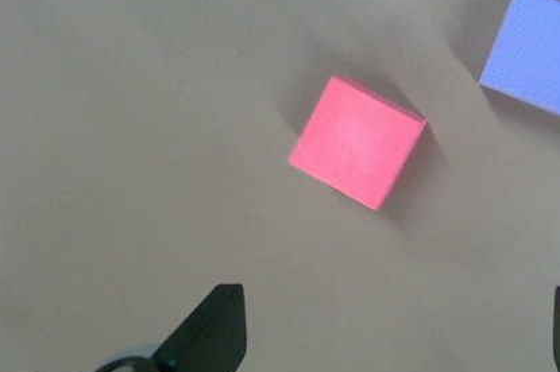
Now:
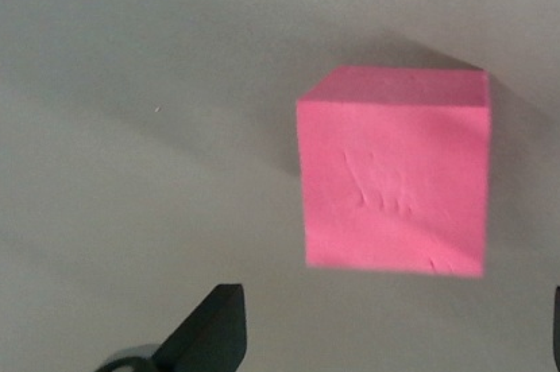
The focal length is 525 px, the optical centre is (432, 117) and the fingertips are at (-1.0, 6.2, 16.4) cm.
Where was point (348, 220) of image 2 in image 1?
[323, 147]
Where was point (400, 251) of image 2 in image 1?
[339, 176]
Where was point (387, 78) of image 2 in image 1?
[376, 95]
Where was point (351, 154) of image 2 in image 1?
[344, 114]
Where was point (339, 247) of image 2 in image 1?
[310, 159]
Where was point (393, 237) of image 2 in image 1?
[340, 167]
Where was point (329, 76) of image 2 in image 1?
[347, 79]
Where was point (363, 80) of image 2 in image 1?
[365, 88]
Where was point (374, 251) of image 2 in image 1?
[327, 170]
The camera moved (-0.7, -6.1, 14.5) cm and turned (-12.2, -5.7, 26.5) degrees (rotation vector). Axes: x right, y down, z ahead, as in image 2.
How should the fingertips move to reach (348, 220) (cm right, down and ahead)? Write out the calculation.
Match in image 1: (323, 147)
Lens distortion: small
Without the rotation = (323, 147) rotated by (12.2, 5.7, -26.5) degrees = (374, 72)
Parallax in y = 72 - 220 = -148 px
Pixels from centre = 72 - 117 = -45 px
Depth = (focal length * move down - pixels from centre * move ahead) / parallax = (525 * (-6.1) - (-45) * 14.5) / (-148) = (-3202.5 - (-652.5)) / (-148) = -2550 / (-148) = 17.2 cm
Right of the camera = (x - centre x) * depth / focal length = (348 - 432) * 17.2 / 525 = -2.8 cm
Down from the camera = (y - centre y) * depth / focal length = (220 - 117) * 17.2 / 525 = 3.4 cm
From the fingertips = (right, down, depth) - fingertips = (-2.8, 3.4, 17.2) - (-1.0, 6.2, 16.4) = (-1.8, -2.8, 0.8) cm
Is that point where the fingertips would close? no
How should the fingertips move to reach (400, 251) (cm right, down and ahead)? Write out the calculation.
Match in image 1: (339, 176)
Lens distortion: small
Without the rotation = (339, 176) rotated by (12.2, 5.7, -26.5) degrees = (401, 91)
Parallax in y = 91 - 251 = -160 px
Pixels from centre = 91 - 117 = -26 px
Depth = (focal length * move down - pixels from centre * move ahead) / parallax = (525 * (-6.1) - (-26) * 14.5) / (-160) = (-3202.5 - (-377)) / (-160) = -2825.5 / (-160) = 17.7 cm
Right of the camera = (x - centre x) * depth / focal length = (400 - 432) * 17.7 / 525 = -1.1 cm
Down from the camera = (y - centre y) * depth / focal length = (251 - 117) * 17.7 / 525 = 4.5 cm
From the fingertips = (right, down, depth) - fingertips = (-1.1, 4.5, 17.7) - (-1.0, 6.2, 16.4) = (-0.1, -1.7, 1.3) cm
Is that point where the fingertips would close? maybe
